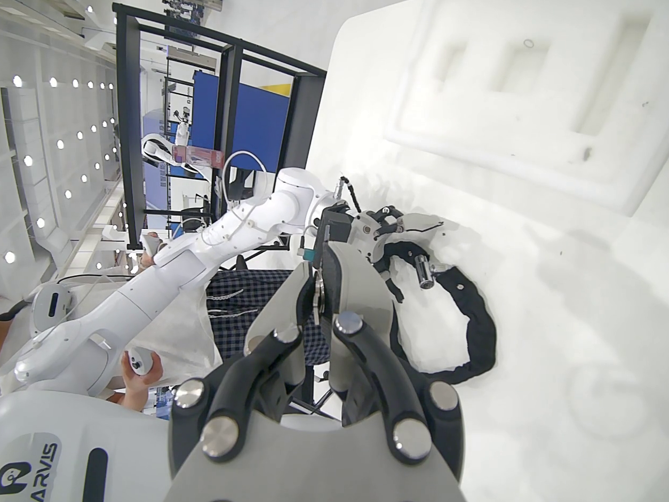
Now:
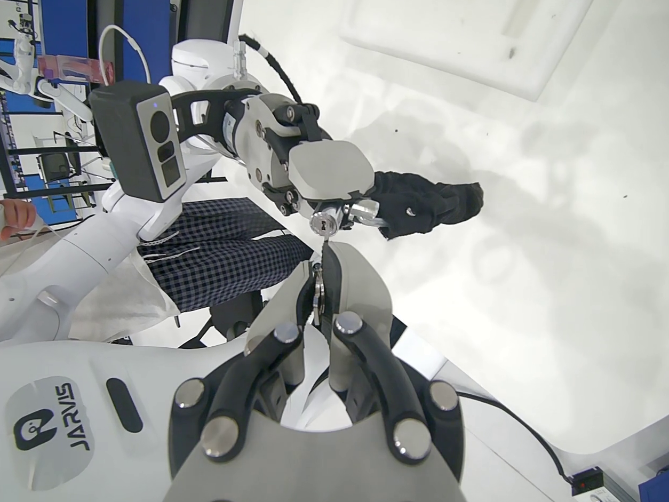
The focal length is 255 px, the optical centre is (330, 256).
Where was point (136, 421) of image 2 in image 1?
[97, 501]
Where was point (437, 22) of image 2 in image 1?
[488, 121]
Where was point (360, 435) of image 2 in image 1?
on the gripper
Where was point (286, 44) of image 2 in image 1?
[348, 143]
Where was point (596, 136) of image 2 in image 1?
out of view
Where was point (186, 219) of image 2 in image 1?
[253, 283]
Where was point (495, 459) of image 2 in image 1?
out of view
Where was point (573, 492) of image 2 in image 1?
out of view
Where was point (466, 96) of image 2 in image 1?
[530, 202]
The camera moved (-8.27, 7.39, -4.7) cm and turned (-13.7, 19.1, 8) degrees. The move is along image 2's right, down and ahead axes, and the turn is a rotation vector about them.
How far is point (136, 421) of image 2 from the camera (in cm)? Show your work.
In image 1: (97, 501)
Lens distortion: too large to triangulate
Estimated depth ≈ 24.8 cm
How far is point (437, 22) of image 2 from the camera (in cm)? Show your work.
In image 1: (488, 121)
Lens distortion: too large to triangulate
Estimated depth ≈ 31.1 cm
